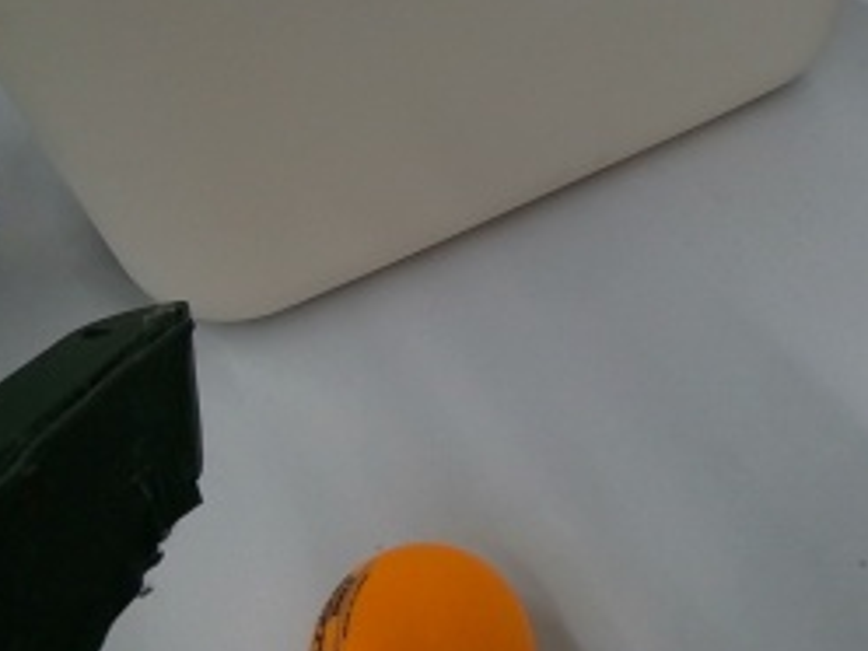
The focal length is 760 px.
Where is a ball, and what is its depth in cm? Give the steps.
Location: (428, 624)
Edge pixels: (323, 616), (526, 616)
Size in pixels = 526 - 323 = 203 px
True size ≈ 3.5 cm
Depth = focal length · true size / size in pixels = 760 · 3.5 / 203 = 13.1 cm
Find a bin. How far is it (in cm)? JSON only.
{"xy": [365, 43], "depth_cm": 16.4}
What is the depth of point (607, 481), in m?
0.179
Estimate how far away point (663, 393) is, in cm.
19.5
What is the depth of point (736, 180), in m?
0.246
